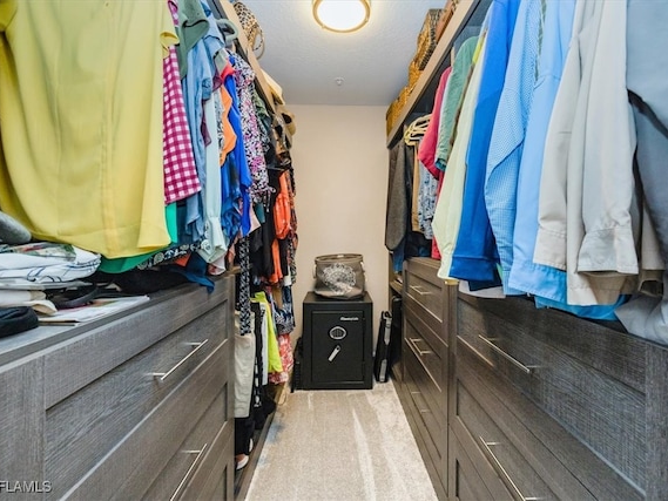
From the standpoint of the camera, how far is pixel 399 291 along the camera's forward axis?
2454mm

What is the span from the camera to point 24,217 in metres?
0.66

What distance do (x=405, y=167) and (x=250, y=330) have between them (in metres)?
1.31

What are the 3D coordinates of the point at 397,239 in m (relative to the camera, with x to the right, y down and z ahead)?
(0.39, -0.07, 2.05)

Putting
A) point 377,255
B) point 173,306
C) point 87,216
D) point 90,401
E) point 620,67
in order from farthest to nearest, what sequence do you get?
point 377,255
point 173,306
point 87,216
point 90,401
point 620,67

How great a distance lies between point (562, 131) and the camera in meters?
0.51

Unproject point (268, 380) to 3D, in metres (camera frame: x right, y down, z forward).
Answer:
(-0.36, 0.72, 1.85)

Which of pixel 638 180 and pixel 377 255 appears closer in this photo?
pixel 638 180

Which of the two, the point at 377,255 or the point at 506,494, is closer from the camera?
the point at 506,494

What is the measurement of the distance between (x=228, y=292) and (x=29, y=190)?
685 mm

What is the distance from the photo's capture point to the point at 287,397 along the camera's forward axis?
234 centimetres

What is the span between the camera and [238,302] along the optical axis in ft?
4.83

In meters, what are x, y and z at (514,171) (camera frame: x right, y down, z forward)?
(0.35, -0.15, 0.64)

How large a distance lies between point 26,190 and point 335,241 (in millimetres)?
2359

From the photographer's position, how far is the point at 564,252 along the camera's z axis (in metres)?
0.51

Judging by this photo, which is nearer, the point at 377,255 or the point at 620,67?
the point at 620,67

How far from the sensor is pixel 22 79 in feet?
2.15

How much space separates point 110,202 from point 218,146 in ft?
1.08

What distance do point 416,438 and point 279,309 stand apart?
1064 millimetres

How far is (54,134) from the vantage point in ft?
2.16

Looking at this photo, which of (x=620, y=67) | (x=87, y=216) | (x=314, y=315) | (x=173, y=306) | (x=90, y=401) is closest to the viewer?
(x=620, y=67)

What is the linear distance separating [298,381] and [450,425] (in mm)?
1477

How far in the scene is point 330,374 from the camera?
245 centimetres
